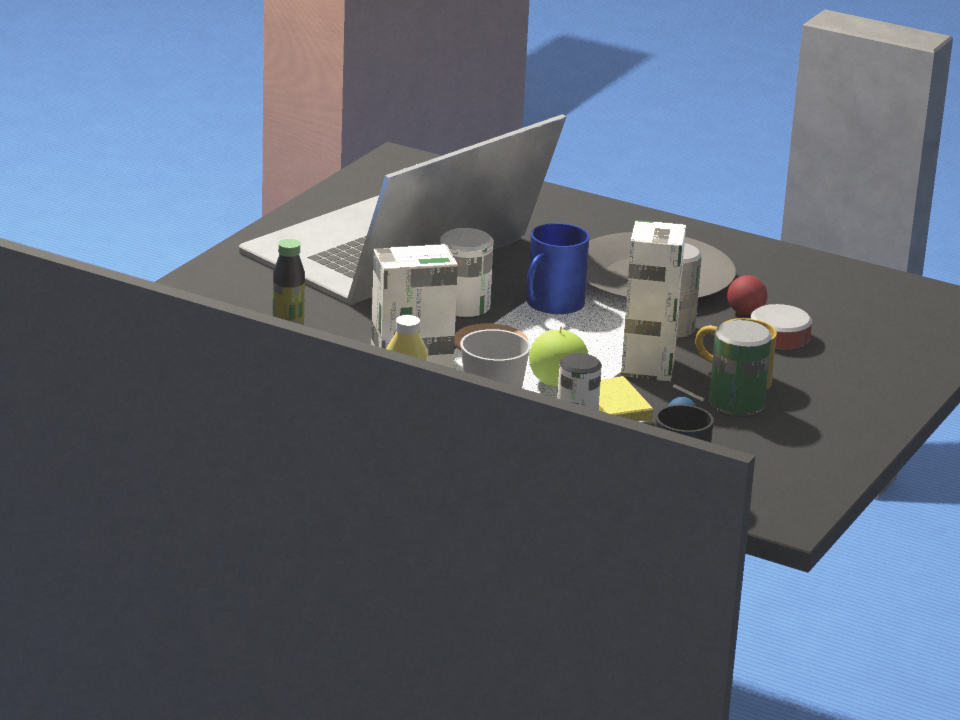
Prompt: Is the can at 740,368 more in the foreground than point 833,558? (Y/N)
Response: Y.

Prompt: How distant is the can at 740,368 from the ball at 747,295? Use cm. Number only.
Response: 30

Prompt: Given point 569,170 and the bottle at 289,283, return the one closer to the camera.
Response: bottle at 289,283

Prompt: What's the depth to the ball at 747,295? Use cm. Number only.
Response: 380

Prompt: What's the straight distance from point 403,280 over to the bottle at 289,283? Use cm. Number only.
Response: 19

